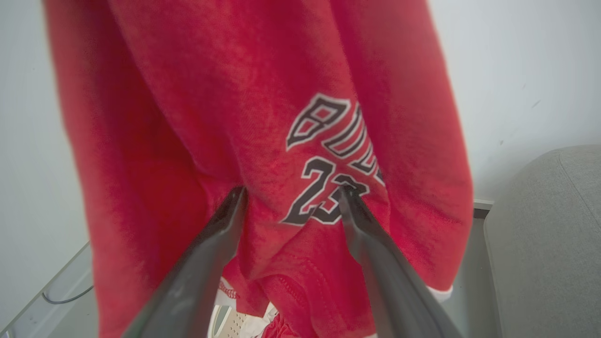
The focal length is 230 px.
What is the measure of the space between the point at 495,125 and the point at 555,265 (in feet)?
0.945

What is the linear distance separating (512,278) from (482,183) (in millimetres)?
257

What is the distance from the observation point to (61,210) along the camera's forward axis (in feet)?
2.056

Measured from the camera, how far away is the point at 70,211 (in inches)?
25.46

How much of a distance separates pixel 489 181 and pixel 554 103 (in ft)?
0.658

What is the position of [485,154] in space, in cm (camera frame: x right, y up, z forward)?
(40.5, 2.8, 49.5)

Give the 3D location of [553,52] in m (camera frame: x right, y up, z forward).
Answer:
(0.416, 0.189, 0.354)

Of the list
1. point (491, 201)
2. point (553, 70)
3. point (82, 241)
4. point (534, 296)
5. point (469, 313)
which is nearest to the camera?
point (534, 296)

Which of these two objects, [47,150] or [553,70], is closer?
[553,70]

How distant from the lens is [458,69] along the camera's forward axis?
419mm

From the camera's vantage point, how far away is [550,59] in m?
0.361

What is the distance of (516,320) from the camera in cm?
31.5

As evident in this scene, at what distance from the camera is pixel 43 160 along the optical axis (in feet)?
1.905

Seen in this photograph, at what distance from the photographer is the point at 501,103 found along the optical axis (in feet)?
1.400

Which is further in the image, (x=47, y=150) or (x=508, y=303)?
(x=47, y=150)

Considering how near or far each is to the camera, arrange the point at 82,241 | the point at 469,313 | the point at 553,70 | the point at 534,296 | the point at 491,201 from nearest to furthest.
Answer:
the point at 534,296 → the point at 553,70 → the point at 469,313 → the point at 491,201 → the point at 82,241

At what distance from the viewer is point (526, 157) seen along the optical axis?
46.8 centimetres

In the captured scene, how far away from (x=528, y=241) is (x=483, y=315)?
21.5 centimetres

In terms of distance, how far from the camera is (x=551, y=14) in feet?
1.074

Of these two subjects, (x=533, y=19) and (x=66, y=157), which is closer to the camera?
(x=533, y=19)

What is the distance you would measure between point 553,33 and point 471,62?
11.8 cm

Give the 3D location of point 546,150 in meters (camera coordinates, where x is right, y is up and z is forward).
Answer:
(0.498, 0.034, 0.445)

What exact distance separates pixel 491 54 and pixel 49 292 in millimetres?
1202
